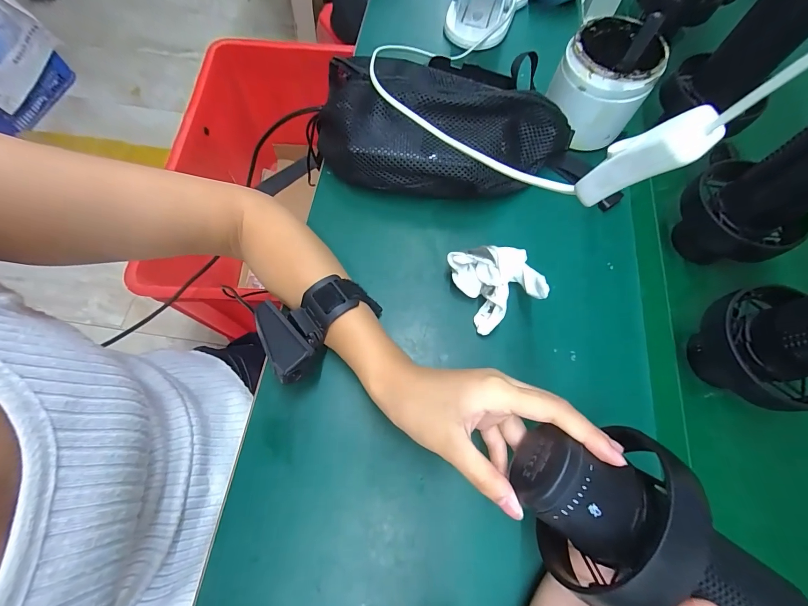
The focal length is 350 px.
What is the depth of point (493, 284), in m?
0.302
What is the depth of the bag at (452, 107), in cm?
36.6
